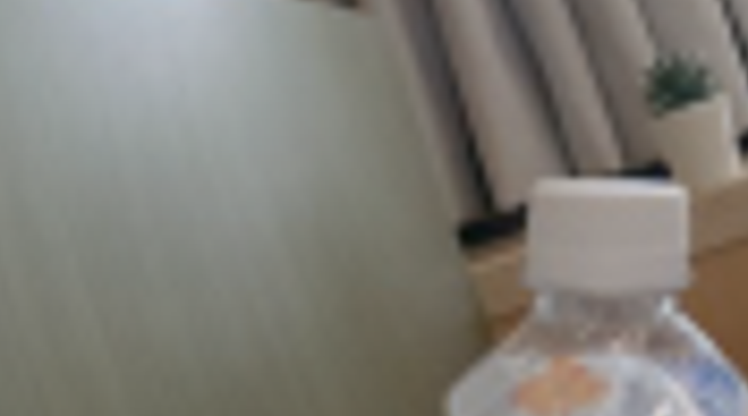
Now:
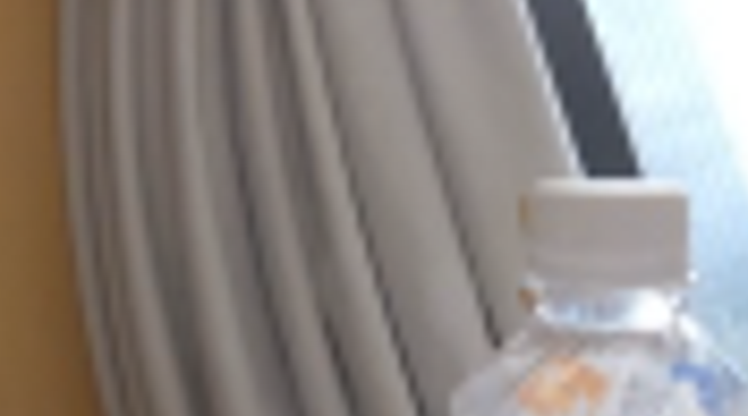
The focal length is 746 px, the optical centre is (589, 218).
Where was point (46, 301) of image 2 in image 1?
hidden
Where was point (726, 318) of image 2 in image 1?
out of view
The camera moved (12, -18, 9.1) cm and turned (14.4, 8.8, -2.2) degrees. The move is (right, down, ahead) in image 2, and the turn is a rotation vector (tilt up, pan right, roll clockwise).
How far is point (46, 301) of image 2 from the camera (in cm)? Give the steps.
In image 1: hidden, so can't triangulate
Depth by eye ≈ 73.5 cm
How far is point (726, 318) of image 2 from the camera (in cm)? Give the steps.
In image 1: out of view, so can't triangulate
Depth by eye ≈ 106.4 cm
